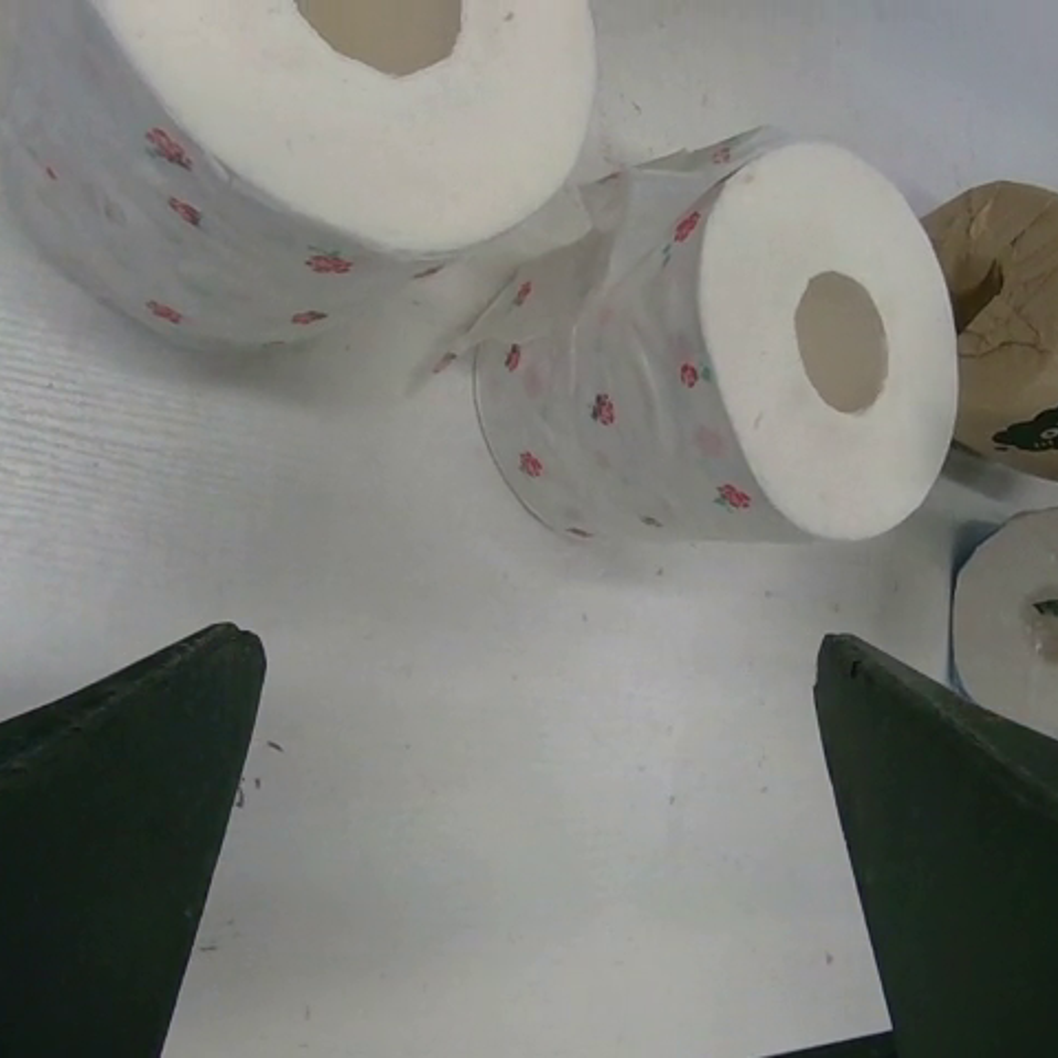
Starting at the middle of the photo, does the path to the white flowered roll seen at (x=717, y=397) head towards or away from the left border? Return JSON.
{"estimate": "away from"}

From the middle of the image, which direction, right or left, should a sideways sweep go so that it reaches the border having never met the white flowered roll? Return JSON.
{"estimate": "left"}

